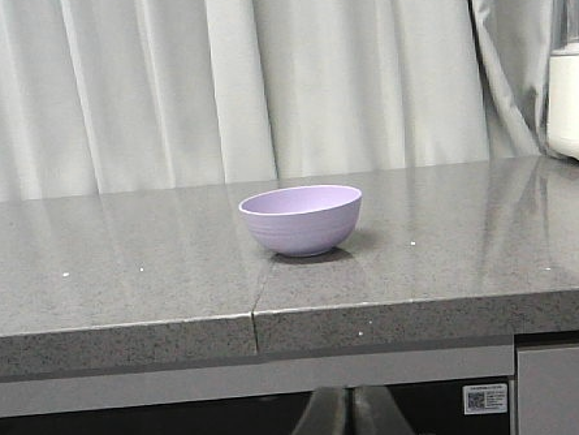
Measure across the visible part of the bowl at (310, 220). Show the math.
True span ≈ 11.4 cm
Opposite edges: (245, 220), (355, 220)
Span in the image = 355 − 245 = 110 px
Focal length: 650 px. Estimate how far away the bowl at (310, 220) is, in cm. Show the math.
Depth = focal length × true span ÷ span in the image = 650 × 11.4 ÷ 110 = 67.4 cm
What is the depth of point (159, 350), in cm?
56.5
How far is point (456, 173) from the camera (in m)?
1.052
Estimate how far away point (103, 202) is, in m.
1.099
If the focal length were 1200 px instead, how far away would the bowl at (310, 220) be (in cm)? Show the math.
Depth = focal length × true span ÷ span in the image = 1200 × 11.4 ÷ 110 = 124.4 cm
